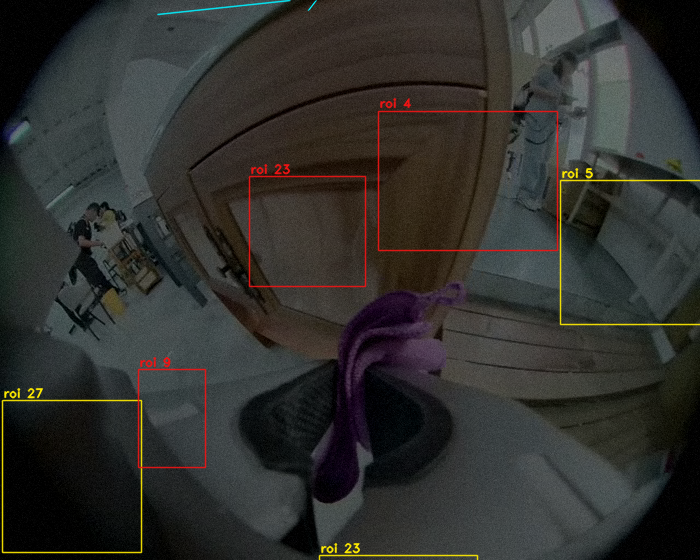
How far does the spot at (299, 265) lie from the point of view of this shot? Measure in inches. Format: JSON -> {"estimate_in": 7.5}
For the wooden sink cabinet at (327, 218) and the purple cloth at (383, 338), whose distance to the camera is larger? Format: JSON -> {"estimate": "wooden sink cabinet"}
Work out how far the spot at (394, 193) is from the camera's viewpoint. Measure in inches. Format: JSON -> {"estimate_in": 4.0}
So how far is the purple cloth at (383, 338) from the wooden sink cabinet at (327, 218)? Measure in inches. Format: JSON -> {"estimate_in": 4.1}
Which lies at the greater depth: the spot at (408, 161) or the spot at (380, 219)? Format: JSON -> {"estimate": "spot at (380, 219)"}
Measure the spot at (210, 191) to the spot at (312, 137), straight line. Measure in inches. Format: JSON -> {"estimate_in": 5.9}
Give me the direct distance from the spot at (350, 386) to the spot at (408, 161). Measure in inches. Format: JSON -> {"estimate_in": 5.6}
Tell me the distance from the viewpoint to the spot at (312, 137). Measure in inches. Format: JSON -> {"estimate_in": 3.6}
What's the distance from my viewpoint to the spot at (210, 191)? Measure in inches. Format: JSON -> {"estimate_in": 5.9}
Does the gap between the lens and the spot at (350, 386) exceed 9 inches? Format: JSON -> {"estimate": false}
